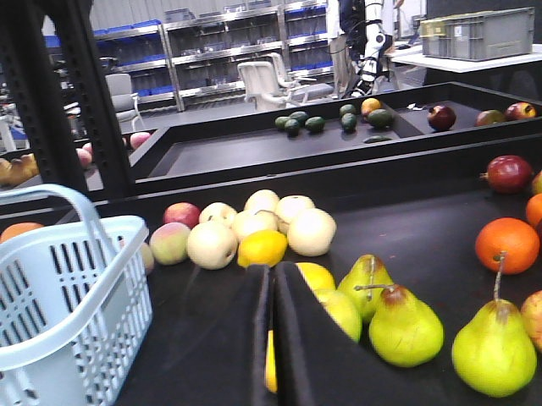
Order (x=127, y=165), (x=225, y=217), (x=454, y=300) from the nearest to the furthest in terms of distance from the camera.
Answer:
(x=454, y=300), (x=225, y=217), (x=127, y=165)

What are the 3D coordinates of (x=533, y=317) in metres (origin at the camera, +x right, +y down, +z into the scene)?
(0.267, 0.127, 0.424)

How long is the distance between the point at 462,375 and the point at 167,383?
435mm

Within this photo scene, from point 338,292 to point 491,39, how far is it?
2105 mm

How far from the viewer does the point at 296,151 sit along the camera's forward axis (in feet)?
4.416

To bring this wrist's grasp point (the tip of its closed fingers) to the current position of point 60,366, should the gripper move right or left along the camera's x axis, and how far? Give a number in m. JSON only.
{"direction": "left", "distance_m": 0.188}

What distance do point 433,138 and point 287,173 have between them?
379 millimetres

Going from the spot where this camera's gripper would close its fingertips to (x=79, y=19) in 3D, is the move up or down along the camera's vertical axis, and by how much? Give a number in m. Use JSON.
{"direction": "up", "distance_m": 0.384}

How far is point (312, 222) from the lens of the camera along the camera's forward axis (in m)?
0.696

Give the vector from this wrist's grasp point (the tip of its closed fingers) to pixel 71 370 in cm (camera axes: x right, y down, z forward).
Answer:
(-18.4, 13.8, 27.6)

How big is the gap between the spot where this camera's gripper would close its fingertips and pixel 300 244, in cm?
57.9

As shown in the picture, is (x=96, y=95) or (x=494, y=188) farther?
(x=96, y=95)

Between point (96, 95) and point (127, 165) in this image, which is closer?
point (96, 95)

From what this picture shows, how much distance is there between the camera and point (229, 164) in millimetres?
1313

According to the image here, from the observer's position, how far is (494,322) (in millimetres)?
401

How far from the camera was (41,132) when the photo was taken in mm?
940

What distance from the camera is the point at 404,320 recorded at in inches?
17.43

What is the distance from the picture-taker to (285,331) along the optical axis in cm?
8.8

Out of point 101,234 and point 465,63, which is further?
point 465,63

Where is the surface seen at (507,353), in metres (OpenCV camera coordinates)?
(0.221, 0.151, 0.390)

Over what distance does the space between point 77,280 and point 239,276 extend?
0.807 feet

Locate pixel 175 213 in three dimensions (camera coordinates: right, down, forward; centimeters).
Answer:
(-18.6, 4.5, 84.0)

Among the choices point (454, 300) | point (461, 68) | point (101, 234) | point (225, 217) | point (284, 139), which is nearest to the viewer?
point (101, 234)

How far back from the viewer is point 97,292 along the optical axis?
1.385 feet

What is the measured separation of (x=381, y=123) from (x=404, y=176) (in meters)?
0.539

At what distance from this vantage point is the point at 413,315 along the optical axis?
1.460 feet

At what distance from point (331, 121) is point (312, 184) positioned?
0.805m
